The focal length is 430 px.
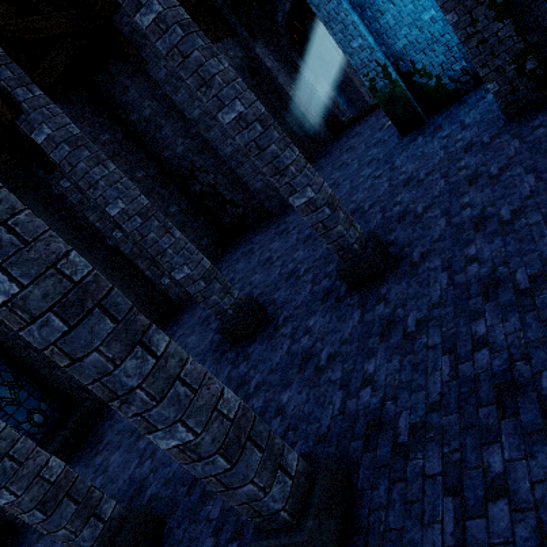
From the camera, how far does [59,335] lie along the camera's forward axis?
3289 millimetres

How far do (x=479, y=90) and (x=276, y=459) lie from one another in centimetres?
1058

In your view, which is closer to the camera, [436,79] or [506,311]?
[506,311]

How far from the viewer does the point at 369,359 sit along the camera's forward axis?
18.8 ft

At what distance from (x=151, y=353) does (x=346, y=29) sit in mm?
10288

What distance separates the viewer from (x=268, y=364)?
7.62 m

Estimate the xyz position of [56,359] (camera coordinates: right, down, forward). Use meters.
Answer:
(-1.52, 0.58, 3.49)

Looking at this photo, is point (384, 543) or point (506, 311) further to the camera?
point (506, 311)

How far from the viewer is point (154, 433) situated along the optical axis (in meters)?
3.74

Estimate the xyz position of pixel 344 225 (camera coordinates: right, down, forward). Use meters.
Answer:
(1.14, -0.77, 6.77)

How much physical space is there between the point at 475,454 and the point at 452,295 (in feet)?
7.04

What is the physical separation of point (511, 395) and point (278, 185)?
4.26 metres

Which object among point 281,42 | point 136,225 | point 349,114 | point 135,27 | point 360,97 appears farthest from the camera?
point 360,97

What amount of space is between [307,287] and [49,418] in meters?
6.70

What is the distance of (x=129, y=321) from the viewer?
3538 millimetres

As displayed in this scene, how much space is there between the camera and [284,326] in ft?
27.0

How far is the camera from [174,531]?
6.17 metres

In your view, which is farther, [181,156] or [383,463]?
[181,156]

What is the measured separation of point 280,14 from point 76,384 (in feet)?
55.4

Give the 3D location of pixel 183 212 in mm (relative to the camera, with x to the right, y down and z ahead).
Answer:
(-3053, -2231, 15659)

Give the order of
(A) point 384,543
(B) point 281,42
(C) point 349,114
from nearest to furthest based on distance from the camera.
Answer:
(A) point 384,543
(B) point 281,42
(C) point 349,114

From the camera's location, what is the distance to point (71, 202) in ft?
41.8

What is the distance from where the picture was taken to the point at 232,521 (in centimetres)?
548
